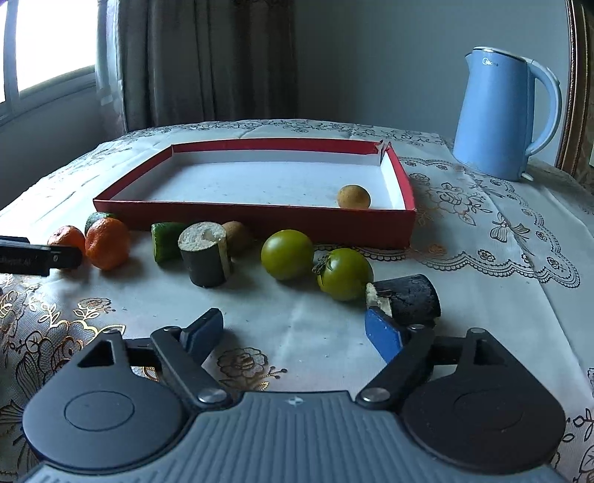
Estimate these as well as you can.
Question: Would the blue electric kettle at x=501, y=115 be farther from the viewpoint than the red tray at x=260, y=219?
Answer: yes

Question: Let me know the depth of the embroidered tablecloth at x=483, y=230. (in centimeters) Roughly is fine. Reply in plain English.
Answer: The range from the camera to the embroidered tablecloth at x=483, y=230 is 24 centimeters.

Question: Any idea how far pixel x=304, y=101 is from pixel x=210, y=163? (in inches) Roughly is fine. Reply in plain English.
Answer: Between pixel x=304, y=101 and pixel x=210, y=163, the distance is 42 inches.

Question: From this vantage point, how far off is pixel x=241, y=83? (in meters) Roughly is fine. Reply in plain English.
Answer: The z-distance from the camera to pixel x=241, y=83 is 1.05 meters.

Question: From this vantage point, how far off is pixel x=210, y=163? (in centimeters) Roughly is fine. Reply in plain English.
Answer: The distance between the lens and pixel x=210, y=163 is 38 centimeters.

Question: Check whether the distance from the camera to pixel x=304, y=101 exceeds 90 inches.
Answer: no

